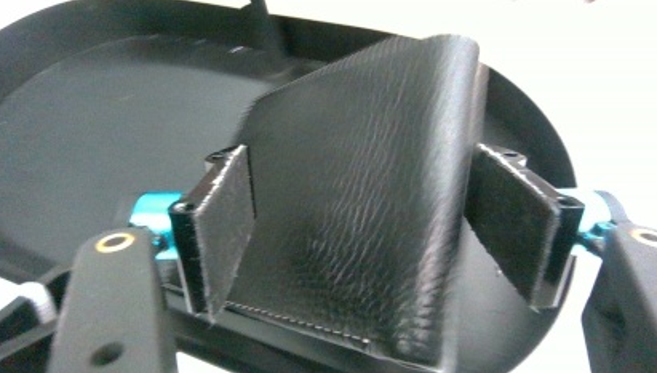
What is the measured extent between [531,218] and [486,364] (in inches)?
2.74

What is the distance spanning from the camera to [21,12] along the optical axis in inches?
9.94

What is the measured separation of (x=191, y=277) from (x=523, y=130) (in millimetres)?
142

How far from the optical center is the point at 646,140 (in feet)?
0.54

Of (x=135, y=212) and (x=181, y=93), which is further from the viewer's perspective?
(x=181, y=93)

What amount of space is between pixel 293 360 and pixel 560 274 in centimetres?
9.2

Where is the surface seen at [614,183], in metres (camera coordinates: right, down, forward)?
(0.130, -0.001, 0.155)

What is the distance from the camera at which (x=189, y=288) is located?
0.254 ft

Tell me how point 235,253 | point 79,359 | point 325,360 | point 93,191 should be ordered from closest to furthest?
point 79,359, point 235,253, point 325,360, point 93,191

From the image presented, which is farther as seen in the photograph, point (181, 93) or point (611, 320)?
point (181, 93)

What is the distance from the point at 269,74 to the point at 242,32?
2.8cm

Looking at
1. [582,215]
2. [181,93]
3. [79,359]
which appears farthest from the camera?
[181,93]

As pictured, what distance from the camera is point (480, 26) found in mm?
232

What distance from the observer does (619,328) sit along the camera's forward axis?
0.202ft

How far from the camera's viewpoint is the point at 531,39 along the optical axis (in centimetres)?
22.4

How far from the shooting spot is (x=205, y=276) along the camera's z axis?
0.253ft

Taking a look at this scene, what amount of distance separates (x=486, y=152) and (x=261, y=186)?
0.09 m

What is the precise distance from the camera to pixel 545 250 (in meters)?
0.07

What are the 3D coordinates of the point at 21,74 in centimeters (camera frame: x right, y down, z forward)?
(-18.2, -6.6, 20.6)

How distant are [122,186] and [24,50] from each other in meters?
0.11

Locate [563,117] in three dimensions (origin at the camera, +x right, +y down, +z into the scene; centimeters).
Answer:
(12.0, -3.5, 17.5)

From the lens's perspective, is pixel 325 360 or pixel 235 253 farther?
pixel 325 360

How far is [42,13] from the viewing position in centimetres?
19.5
